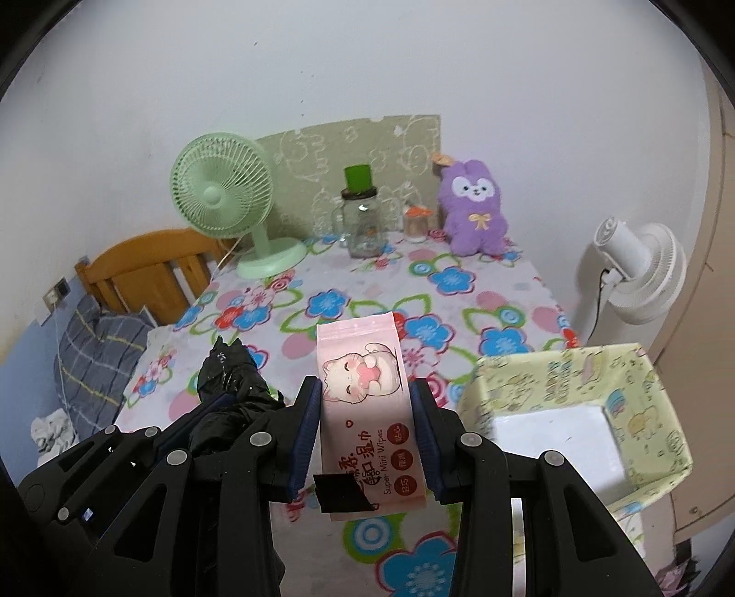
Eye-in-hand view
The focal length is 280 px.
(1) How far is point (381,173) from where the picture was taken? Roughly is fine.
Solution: 593 millimeters
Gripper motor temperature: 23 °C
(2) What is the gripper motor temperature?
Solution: The gripper motor temperature is 23 °C.
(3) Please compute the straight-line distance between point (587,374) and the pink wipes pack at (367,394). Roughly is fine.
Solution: 235 millimeters
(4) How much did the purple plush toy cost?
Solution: I can't tell the toy's price from the photo.
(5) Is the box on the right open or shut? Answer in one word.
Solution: Open
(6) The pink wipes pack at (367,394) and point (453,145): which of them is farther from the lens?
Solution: point (453,145)
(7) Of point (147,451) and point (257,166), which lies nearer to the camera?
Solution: point (147,451)
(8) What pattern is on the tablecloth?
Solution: It has a colourful pattern of flowers and circles on a pale background.
